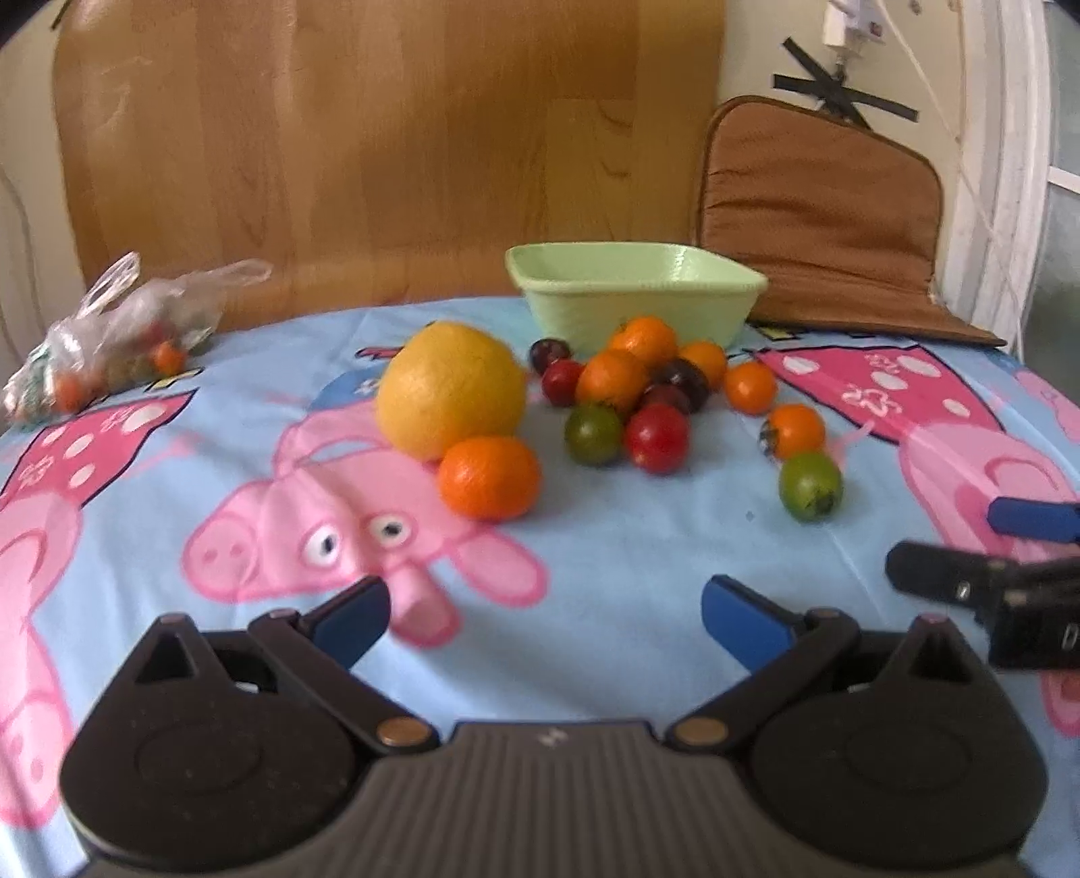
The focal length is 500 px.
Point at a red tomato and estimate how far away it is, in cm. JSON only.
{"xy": [658, 434], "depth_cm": 20.8}
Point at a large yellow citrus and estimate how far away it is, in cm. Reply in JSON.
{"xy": [455, 385], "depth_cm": 19.0}
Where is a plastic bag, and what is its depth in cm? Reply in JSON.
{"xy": [152, 342], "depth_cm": 33.3}
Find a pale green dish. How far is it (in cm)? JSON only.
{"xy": [586, 288], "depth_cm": 28.1}
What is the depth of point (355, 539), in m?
0.181
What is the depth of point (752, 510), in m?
0.199
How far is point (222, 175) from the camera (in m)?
0.379
